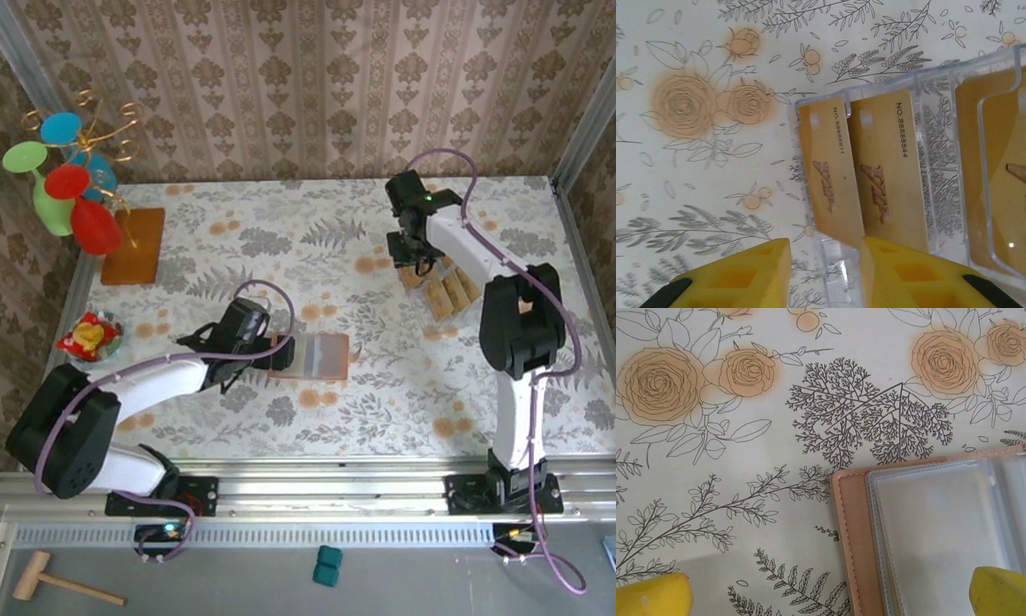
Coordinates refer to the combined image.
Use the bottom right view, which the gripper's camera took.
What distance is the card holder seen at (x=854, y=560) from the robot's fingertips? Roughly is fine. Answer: About 4 centimeters
